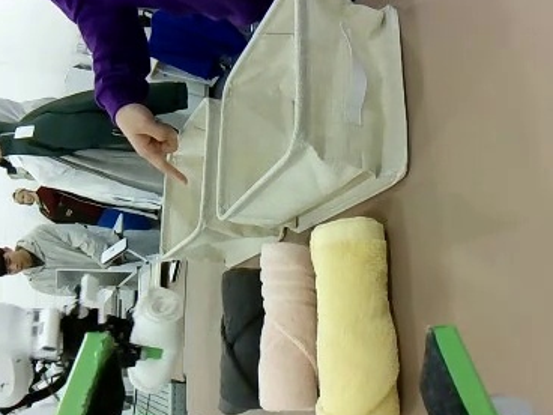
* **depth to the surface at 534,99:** 0.40 m
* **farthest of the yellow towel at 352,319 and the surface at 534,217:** the yellow towel at 352,319
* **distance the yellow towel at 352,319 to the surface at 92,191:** 2.01 m
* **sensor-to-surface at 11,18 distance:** 4.74 m
